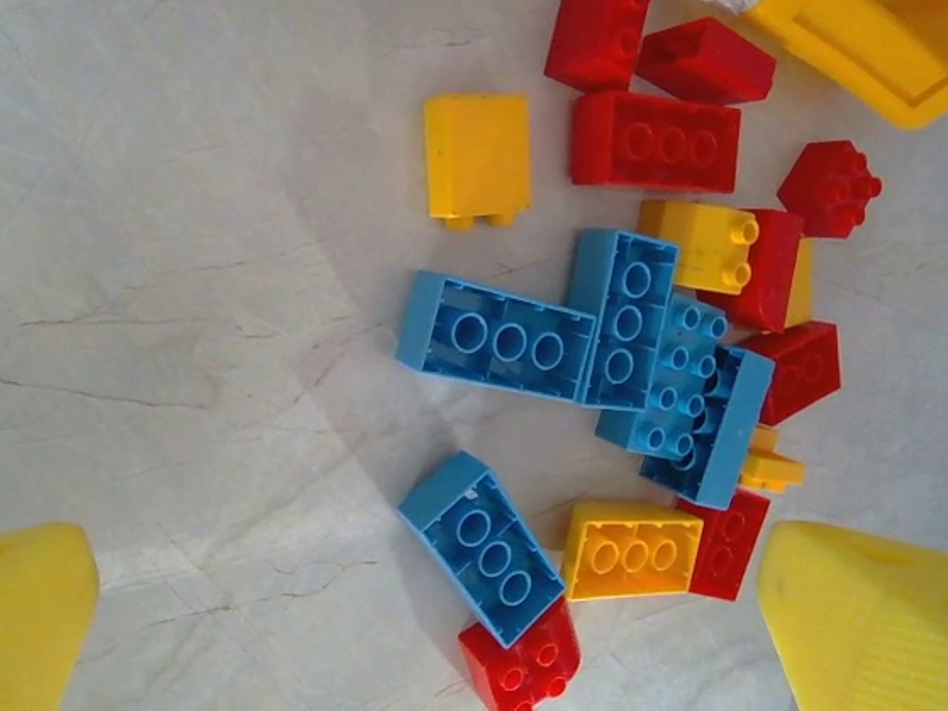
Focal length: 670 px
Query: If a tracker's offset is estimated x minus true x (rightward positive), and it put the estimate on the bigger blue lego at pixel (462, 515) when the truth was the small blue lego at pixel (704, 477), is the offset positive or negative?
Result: negative
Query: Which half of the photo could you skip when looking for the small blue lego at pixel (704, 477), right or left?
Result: left
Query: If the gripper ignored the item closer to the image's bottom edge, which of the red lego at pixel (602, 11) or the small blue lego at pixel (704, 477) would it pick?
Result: the red lego
